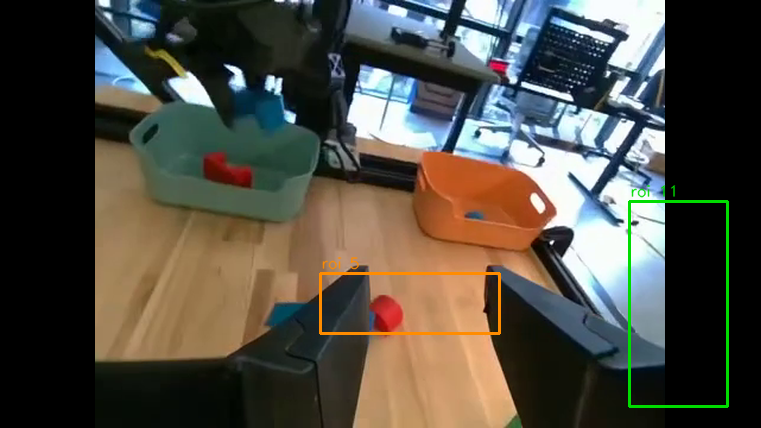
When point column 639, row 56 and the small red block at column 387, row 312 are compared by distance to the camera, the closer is the small red block at column 387, row 312.
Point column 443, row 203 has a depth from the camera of 51.7 cm.
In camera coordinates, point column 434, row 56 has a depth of 90.8 cm.
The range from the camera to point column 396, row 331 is 40.2 cm.
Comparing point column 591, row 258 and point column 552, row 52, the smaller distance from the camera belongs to point column 552, row 52.
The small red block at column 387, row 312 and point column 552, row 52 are 212.3 cm apart.
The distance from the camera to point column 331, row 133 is 64.8 cm.
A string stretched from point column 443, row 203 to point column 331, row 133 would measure 24.2 cm.
